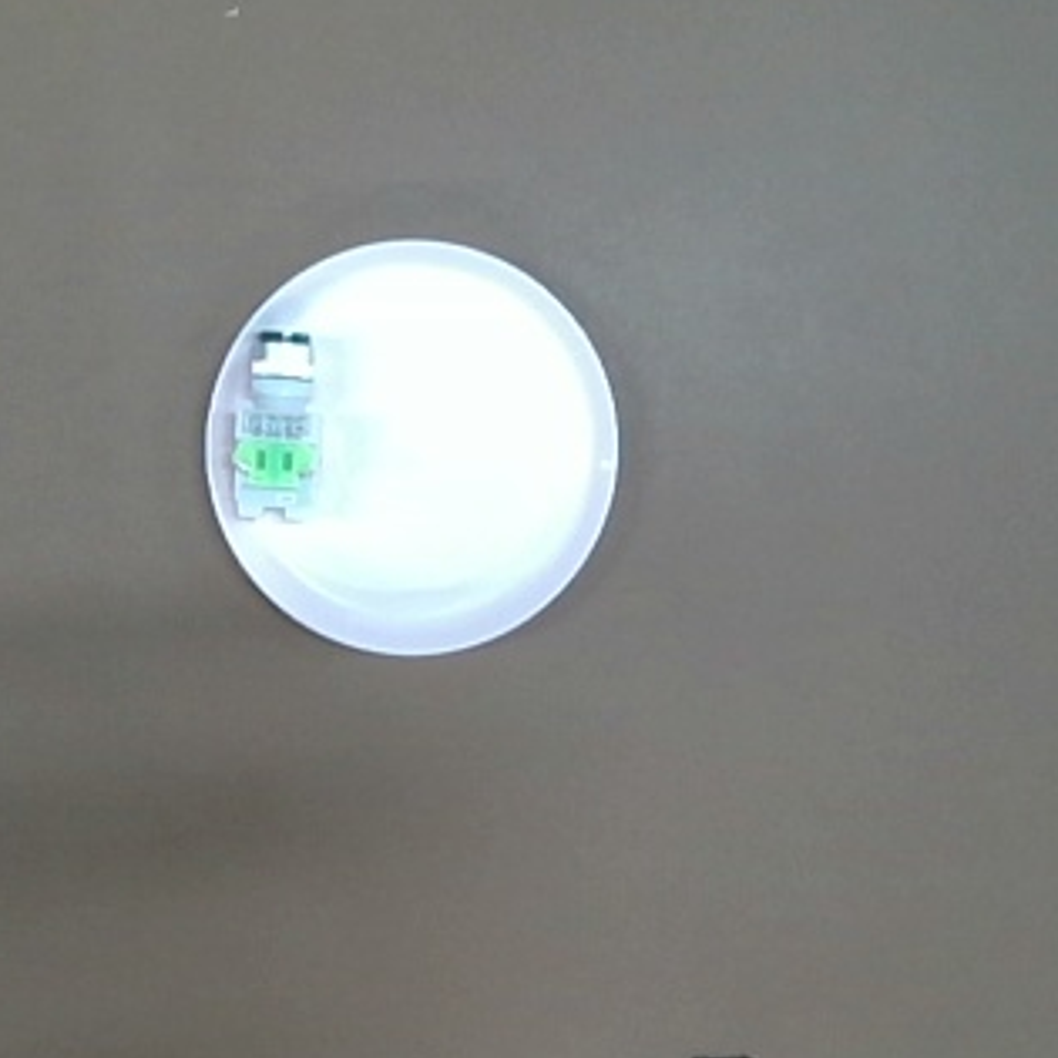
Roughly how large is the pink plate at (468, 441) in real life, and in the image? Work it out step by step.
True size ≈ 18.6 cm
Opposite edges: (413, 240), (413, 656)
Apparent size = 656 - 240 = 416 px
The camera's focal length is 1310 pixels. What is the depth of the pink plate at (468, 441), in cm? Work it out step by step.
Depth = focal length × true size / apparent size = 1310 × 18.6 / 416 = 58.6 cm
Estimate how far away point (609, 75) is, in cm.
57.3
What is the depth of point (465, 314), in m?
0.582
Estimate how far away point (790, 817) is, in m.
0.618
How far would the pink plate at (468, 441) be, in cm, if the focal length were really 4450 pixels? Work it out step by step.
Depth = focal length × true size / apparent size = 4450 × 18.6 / 416 = 199.0 cm
